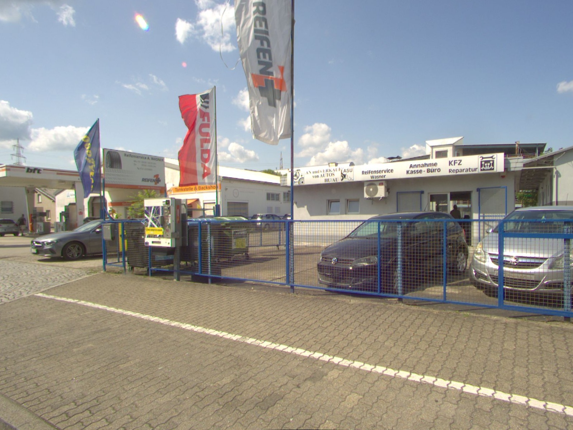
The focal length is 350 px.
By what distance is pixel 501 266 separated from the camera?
174 inches

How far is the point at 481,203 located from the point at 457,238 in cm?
942

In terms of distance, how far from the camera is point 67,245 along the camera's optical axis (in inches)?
491

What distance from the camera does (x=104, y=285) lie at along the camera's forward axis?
765 centimetres

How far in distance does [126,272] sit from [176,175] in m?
25.8

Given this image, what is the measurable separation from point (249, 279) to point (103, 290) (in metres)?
3.01

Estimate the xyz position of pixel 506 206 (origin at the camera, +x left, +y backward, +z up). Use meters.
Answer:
(-7.77, -12.02, 0.29)

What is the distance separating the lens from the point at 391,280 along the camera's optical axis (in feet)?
19.4

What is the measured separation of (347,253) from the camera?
5.84 meters

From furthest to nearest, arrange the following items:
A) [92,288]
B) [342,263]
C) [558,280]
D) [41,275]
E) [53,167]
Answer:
1. [53,167]
2. [41,275]
3. [92,288]
4. [342,263]
5. [558,280]

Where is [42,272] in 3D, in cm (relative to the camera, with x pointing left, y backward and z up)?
(650, -972, -147)

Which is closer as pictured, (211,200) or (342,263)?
(342,263)

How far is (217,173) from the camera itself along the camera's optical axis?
13283 millimetres

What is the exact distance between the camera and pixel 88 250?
42.7 feet

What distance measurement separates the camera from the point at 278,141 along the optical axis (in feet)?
21.6

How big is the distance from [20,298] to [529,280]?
8686mm

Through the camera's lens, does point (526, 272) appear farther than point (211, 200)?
No

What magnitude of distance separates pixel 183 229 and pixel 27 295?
3.08 meters

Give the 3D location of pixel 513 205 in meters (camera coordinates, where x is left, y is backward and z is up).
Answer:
(-8.09, -12.15, 0.34)

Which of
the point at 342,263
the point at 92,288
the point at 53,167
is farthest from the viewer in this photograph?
the point at 53,167

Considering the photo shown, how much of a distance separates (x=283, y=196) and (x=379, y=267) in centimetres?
3276

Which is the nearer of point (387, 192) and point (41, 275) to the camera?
point (41, 275)

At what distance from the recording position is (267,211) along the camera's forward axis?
35.7 m
